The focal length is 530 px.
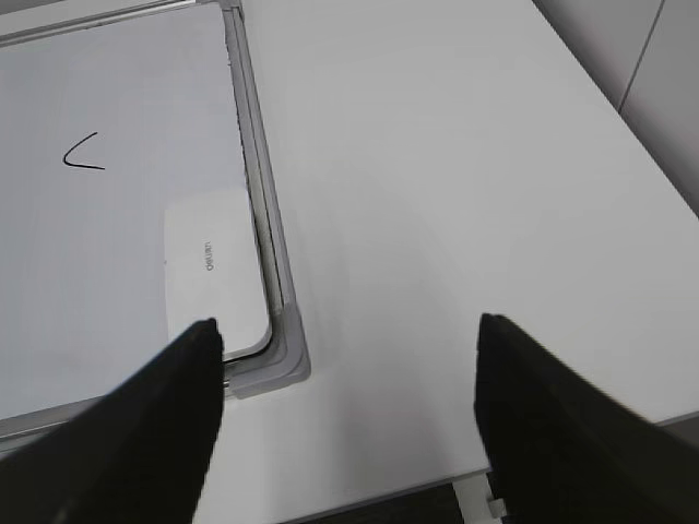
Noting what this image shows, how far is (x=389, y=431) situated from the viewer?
311 mm

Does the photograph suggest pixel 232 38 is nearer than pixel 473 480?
No

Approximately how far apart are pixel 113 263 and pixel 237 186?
4.15 inches

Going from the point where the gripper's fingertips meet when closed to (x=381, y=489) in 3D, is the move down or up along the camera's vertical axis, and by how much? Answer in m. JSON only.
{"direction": "down", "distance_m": 0.110}

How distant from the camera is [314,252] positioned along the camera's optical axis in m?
0.39

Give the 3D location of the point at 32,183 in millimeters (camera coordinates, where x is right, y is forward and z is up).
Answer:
(-263, 444, 48)

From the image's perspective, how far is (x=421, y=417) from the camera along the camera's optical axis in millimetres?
313

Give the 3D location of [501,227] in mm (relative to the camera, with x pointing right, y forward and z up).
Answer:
(107, 382, 10)

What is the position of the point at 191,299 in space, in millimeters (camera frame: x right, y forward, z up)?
(-101, 337, -36)

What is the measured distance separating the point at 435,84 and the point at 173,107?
0.765ft

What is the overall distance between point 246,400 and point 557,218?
0.802 ft

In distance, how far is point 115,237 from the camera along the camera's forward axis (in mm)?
403

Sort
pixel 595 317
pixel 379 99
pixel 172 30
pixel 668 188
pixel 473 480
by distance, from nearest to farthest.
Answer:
pixel 473 480, pixel 595 317, pixel 668 188, pixel 379 99, pixel 172 30

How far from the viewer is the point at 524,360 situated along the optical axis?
3.83 inches

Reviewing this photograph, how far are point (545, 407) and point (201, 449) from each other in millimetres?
63

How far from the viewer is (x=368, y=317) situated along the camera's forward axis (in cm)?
35.2

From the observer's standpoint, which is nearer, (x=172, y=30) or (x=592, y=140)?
(x=592, y=140)

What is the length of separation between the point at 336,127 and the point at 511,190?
154 mm

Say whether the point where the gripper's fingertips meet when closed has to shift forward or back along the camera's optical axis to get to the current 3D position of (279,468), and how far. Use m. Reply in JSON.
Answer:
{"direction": "forward", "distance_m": 0.184}

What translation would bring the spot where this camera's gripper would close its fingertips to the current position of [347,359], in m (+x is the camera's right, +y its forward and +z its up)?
(-0.001, 0.216, -0.049)

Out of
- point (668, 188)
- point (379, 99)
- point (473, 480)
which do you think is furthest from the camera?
point (379, 99)

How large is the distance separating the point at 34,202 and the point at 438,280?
0.33m

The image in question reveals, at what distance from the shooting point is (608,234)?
1.215ft

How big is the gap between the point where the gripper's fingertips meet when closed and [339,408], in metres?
0.21

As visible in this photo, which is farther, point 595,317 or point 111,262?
point 111,262

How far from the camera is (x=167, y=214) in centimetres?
38.8

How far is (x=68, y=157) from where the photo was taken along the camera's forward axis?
1.501 ft
